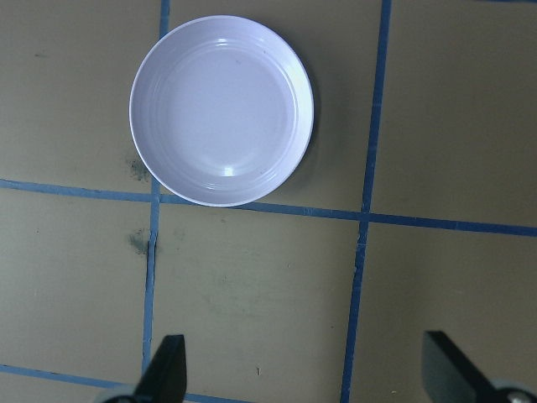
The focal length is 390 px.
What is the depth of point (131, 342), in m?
0.469
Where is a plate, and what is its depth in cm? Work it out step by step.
Pixel: (221, 108)
Opposite edges: (129, 110), (312, 110)
Size in pixels = 312 - 129 = 183 px
Actual size ≈ 19.6 cm
Distance from the camera = focal length * actual size / size in pixels = 390 * 19.6 / 183 = 41.8 cm
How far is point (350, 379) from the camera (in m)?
0.443
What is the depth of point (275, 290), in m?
0.444
